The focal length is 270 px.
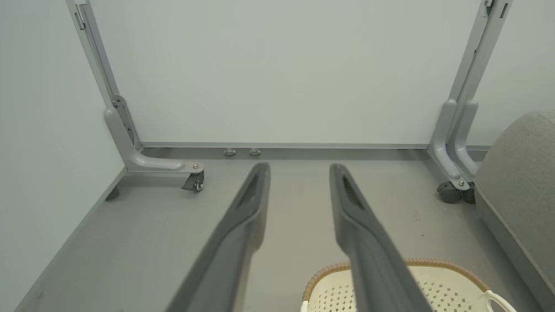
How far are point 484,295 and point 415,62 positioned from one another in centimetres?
57.5

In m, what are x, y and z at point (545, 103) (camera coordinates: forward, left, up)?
(0.754, -0.815, 0.162)

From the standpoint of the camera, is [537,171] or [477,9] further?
[477,9]

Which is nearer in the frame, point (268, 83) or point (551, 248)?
point (551, 248)

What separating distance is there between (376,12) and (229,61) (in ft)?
1.284

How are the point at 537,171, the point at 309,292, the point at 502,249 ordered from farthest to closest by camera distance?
the point at 502,249, the point at 537,171, the point at 309,292

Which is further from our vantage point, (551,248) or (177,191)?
(177,191)

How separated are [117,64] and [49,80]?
0.242 meters

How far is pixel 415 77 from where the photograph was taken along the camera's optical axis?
735 millimetres

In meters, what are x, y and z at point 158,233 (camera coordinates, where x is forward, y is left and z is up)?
(0.689, 0.296, -0.194)

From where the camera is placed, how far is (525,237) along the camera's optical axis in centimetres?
48.1

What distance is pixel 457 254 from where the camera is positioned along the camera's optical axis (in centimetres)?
60.9

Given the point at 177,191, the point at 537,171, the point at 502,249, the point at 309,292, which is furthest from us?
the point at 177,191

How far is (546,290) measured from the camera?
43.4 centimetres

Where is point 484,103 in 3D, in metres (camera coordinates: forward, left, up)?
(0.770, -0.623, 0.158)

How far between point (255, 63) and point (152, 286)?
0.583m

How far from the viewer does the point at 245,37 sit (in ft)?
2.252

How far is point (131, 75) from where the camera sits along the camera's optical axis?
0.747 metres

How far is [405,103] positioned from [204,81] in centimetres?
58.1

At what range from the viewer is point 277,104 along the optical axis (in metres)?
0.790

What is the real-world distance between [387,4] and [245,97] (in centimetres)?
43.3

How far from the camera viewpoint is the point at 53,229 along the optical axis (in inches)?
20.89

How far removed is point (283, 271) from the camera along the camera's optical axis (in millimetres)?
596
